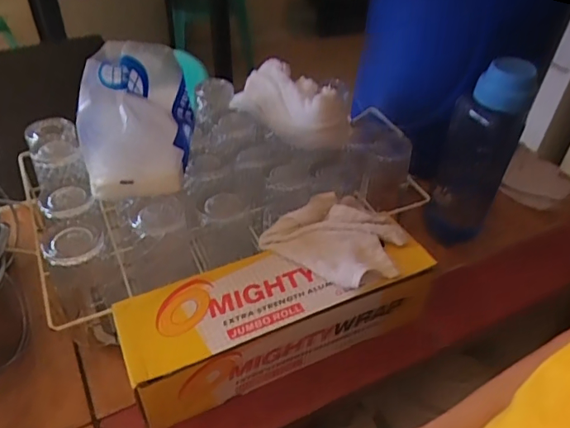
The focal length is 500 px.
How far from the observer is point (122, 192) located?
0.551 m

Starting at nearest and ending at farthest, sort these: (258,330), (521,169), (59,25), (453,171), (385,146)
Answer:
(258,330) < (385,146) < (453,171) < (521,169) < (59,25)

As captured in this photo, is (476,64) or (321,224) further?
(476,64)

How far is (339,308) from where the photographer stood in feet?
1.802

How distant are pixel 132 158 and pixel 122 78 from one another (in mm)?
113

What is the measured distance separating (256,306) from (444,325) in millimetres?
318

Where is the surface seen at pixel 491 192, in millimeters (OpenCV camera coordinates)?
(304, -32, 730)

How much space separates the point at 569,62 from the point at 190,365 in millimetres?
1432

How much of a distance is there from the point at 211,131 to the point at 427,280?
34.8cm

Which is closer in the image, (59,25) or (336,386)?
(336,386)

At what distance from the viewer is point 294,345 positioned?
1.823ft

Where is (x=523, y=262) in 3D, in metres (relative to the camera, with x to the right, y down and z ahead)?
(0.374, 0.076, 0.778)

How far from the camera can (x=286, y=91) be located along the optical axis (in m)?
0.625

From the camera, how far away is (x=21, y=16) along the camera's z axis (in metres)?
2.363

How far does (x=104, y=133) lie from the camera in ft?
1.669

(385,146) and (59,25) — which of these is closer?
(385,146)

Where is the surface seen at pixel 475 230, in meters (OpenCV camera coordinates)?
(0.292, 0.025, 0.760)

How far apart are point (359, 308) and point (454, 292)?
233 millimetres

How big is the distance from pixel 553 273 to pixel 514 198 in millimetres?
134

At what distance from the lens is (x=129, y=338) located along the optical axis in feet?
1.602

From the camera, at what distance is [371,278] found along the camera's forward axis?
1.823 ft

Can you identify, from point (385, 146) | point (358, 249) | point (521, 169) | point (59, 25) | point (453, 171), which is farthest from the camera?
point (59, 25)

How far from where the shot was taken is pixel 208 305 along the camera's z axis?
530 millimetres
